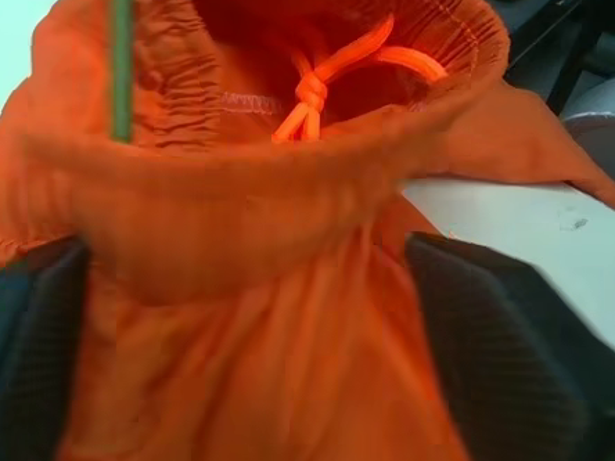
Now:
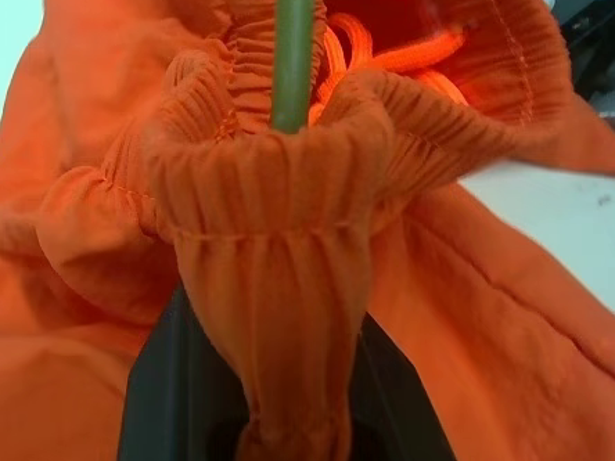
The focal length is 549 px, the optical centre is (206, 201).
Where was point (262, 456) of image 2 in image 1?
out of view
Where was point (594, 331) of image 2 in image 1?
hidden
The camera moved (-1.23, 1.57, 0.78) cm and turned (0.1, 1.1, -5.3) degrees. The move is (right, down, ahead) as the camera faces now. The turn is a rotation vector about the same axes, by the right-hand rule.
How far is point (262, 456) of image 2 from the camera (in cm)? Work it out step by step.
Same point in image 1: out of view, so can't triangulate
Estimated depth ≈ 6.0 cm
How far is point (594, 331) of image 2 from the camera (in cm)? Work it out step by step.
Same point in image 1: hidden, so can't triangulate
Estimated depth ≈ 10.1 cm
